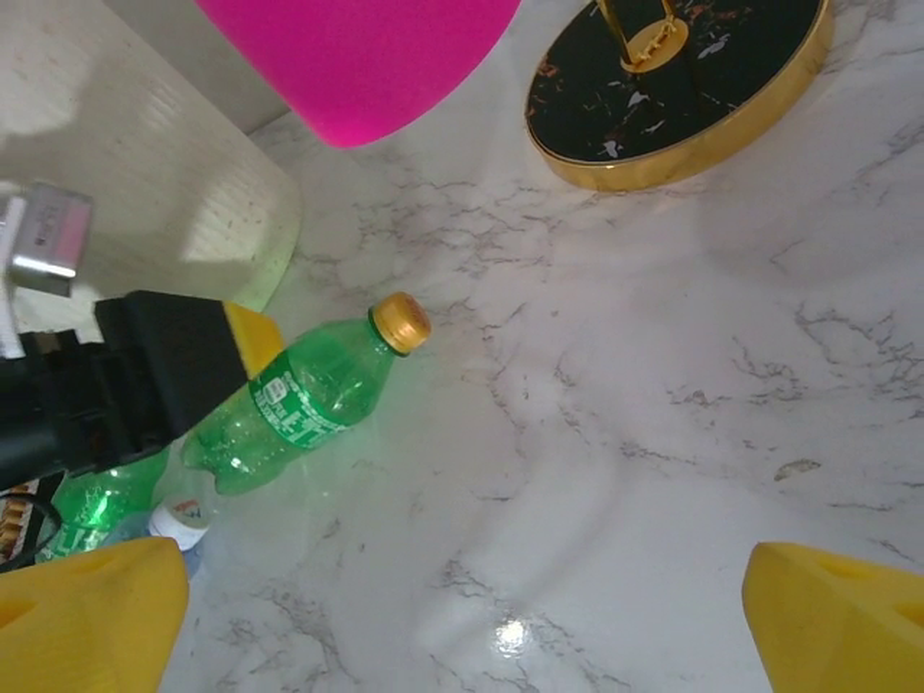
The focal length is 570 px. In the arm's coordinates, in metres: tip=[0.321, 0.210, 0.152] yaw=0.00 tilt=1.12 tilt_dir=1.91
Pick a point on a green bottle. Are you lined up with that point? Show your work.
Green bottle: at (322, 386)
Spot straight below the gripper: (704, 647)
Gap right in the image ≈ -0.147 m
Gap up in the image ≈ 0.122 m
Image right, in the arm's axes = (cos(yaw), sin(yaw)) = (cos(0.00), sin(0.00)) = (1.000, 0.000)
Image up, in the arm's axes = (-sin(yaw), cos(yaw)) = (0.000, 1.000)
Move = gap right * image right + gap up * image up = -0.147 * (1.000, 0.000) + 0.122 * (0.000, 1.000) = (-0.147, 0.122) m
Target = tip + move = (0.321, 0.210) + (-0.147, 0.122) = (0.174, 0.332) m
Distance to move = sqrt((-0.147)^2 + 0.122^2) = 0.191 m
Lined up (within 0.02 m)? 0.191 >= 0.02, so no
